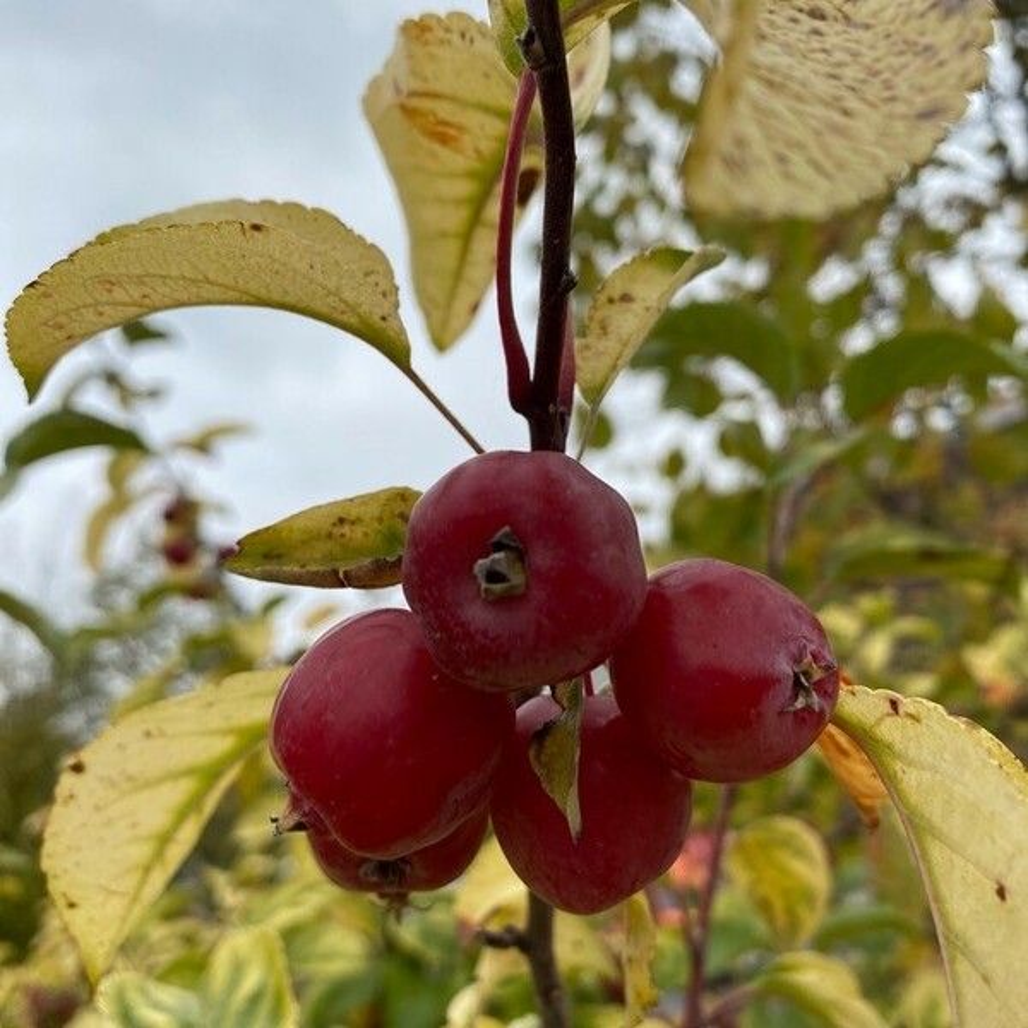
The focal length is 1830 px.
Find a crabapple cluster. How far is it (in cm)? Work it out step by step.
Position in the image: (487, 710)
Opposite edges: (276, 761), (816, 622)
Apparent size = √((816 - 276)² + (761 - 622)²) = 558 px
Actual size ≈ 7.0 cm
Distance from the camera = focal length · actual size / apparent size = 1830 · 7.0 / 558 = 23.0 cm
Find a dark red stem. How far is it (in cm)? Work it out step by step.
Position in the image: (508, 242)
Opposite edges: (511, 403), (525, 74)
Apparent size = √((525 - 511)² + (403 - 74)²) = 329 px
Actual size ≈ 4.4 cm
Distance from the camera = focal length · actual size / apparent size = 1830 · 4.4 / 329 = 24.5 cm
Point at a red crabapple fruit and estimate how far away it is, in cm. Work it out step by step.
Position in the image: (523, 569)
Opposite edges: (403, 555), (645, 586)
Apparent size = √((645 - 403)² + (586 - 555)²) = 244 px
Actual size ≈ 2.9 cm
Distance from the camera = focal length · actual size / apparent size = 1830 · 2.9 / 244 = 21.8 cm
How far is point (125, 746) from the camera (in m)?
0.29
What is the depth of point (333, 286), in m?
0.25
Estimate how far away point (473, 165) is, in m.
0.30
